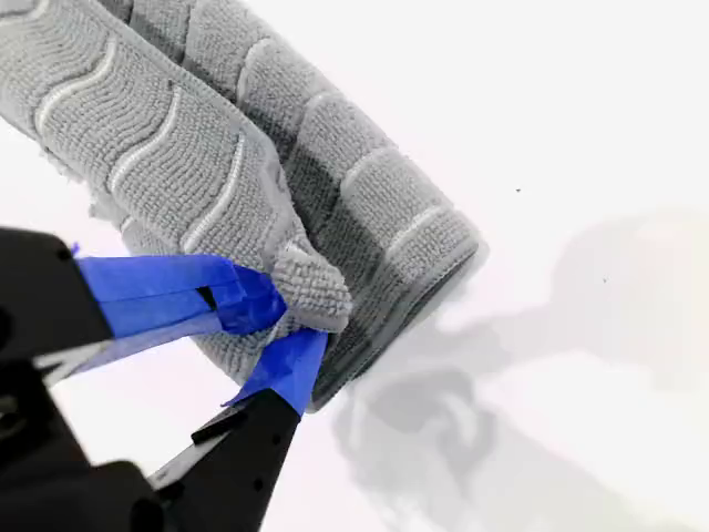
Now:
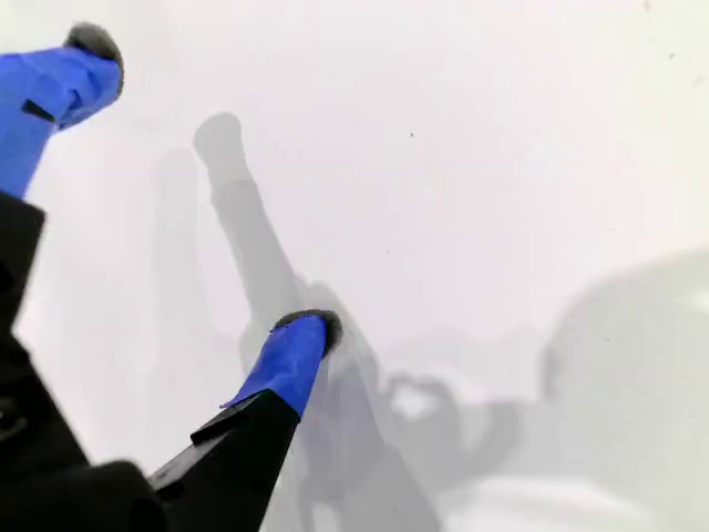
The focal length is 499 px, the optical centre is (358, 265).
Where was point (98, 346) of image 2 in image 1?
[328, 497]
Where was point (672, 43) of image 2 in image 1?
out of view
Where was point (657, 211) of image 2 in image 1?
out of view
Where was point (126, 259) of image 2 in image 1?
[341, 422]
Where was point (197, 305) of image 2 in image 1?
[426, 434]
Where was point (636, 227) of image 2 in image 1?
out of view
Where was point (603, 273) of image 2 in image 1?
out of view
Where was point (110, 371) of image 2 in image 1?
[348, 512]
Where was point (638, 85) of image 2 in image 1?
out of view
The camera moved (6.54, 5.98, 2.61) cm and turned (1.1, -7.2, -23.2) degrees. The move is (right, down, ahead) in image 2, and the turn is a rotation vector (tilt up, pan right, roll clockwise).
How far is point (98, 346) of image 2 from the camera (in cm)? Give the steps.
Same point in image 1: (328, 497)
Lens distortion: small
Corrected for the turn = (328, 497) rotated by (-1.1, 7.2, 23.2) degrees = (298, 488)
Shift in x = 298 - 98 = 200 px
Pixels from centre = 298 - 358 = -60 px
Depth = (focal length × move right - pixels from centre × move ahead) / shift = (499 × 6.54 - (-60) × 2.61) / 200 = (3263.46 - (-156.6)) / 200 = 3420.06 / 200 = 17.1 cm
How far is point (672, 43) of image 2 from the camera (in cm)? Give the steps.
Same point in image 1: out of view, so can't triangulate
Depth by eye ≈ 8.5 cm
